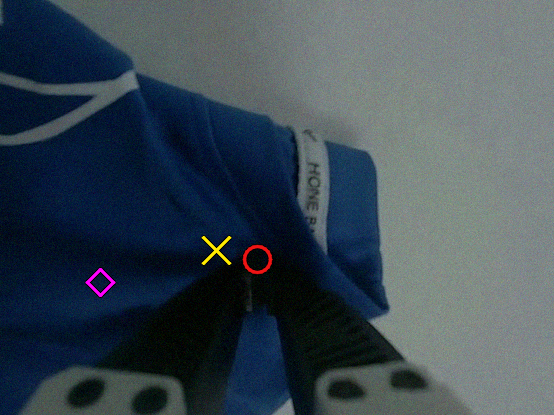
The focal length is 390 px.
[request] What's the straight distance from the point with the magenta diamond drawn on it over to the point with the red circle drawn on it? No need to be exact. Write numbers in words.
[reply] Two inches.
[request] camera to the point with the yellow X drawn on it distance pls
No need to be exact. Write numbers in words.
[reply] Five inches.
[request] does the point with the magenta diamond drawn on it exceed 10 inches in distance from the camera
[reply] No.
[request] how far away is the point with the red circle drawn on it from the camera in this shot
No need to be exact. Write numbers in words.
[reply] Five inches.
